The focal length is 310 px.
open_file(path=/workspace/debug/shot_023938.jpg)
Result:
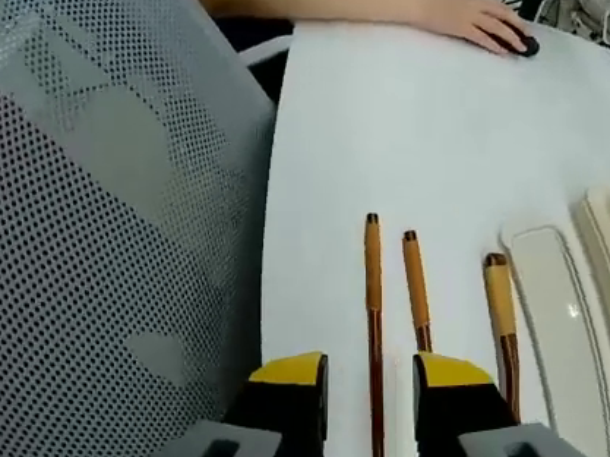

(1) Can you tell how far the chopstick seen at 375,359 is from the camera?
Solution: The chopstick seen at 375,359 sits about 16.1 cm away.
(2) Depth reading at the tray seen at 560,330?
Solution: Looks like 14.6 cm.
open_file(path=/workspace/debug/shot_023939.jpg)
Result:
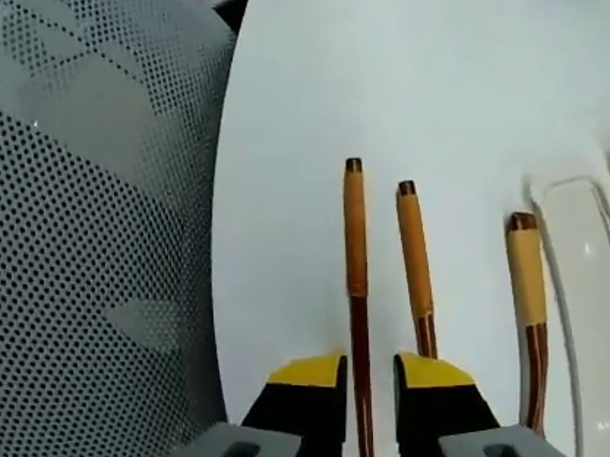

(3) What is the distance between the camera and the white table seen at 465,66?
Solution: Depth: 15.0 cm.
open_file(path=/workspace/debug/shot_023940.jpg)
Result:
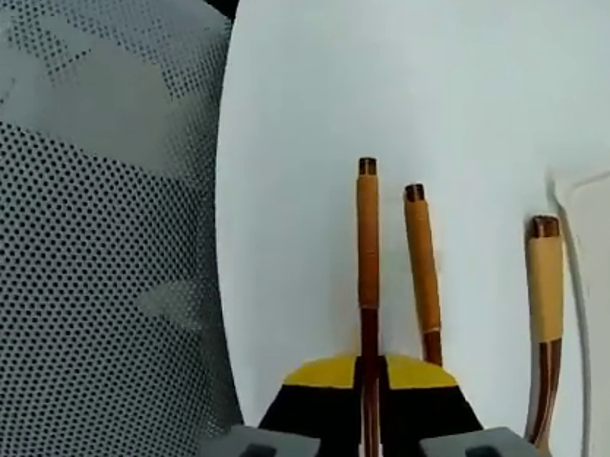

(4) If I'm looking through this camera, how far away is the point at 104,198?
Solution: That's 12.8 cm.
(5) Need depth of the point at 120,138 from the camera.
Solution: The camera is 13.2 cm from the point at 120,138.
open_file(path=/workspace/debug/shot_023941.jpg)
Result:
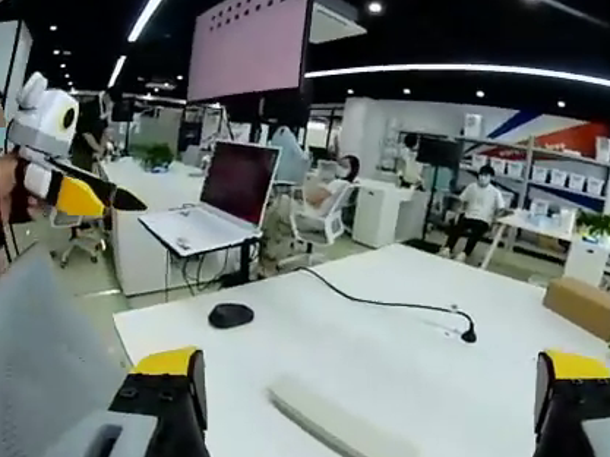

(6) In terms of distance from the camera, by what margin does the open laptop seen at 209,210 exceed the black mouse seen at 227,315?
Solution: 40.4 cm farther.
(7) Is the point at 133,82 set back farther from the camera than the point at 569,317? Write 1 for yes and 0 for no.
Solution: 1
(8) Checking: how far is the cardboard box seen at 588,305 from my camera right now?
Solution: Estimated at 59.4 cm.
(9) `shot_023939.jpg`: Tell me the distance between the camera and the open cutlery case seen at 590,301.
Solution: Its depth is about 10.7 cm.
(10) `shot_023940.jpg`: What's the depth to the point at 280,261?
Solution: Looks like 13.6 cm.
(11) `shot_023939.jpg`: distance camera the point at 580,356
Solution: Close to 10.1 cm.
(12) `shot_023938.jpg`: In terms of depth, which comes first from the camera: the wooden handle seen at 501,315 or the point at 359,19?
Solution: The wooden handle seen at 501,315 is closer.
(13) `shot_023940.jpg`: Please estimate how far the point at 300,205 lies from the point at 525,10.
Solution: It's about 17.9 cm.
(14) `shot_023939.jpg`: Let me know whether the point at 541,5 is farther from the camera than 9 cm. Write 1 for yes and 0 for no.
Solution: 1
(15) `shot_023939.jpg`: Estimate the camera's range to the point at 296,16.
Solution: The point at 296,16 sits about 17.8 cm away.
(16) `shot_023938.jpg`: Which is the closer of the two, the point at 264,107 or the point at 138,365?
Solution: The point at 138,365 is in front.
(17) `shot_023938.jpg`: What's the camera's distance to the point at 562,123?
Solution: Around 22.1 cm.
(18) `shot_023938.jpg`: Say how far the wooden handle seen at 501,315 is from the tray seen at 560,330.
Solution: The distance is about 5.3 cm.
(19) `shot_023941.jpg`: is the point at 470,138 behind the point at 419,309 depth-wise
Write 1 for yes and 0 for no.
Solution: 1
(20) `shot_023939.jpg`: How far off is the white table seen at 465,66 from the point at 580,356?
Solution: approx 18.1 cm
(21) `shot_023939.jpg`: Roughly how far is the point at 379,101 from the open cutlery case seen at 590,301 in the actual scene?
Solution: They're about 15.9 cm apart.
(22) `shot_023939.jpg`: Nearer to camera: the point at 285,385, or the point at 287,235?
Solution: The point at 285,385 is closest.
